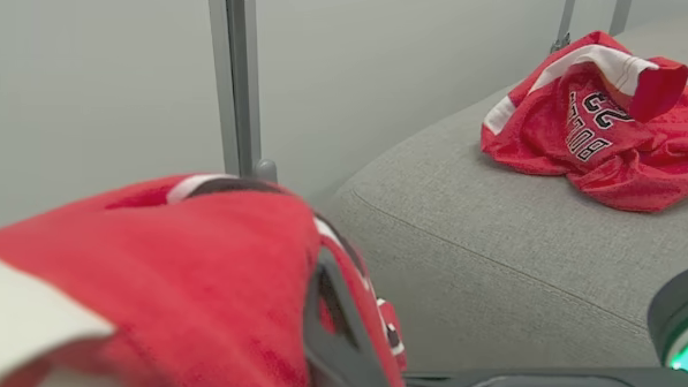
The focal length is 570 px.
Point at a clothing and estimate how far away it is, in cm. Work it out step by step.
Position in the image: (603, 122)
Opposite edges: (610, 205), (669, 60)
Size in pixels = sqrt((669 - 610)^2 + (205 - 60)^2) = 157 px
Actual size: about 11.5 cm
Depth = focal length * actual size / size in pixels = 570 * 11.5 / 157 = 41.8 cm
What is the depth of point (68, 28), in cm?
52.4
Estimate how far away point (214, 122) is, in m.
0.701
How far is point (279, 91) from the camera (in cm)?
77.3
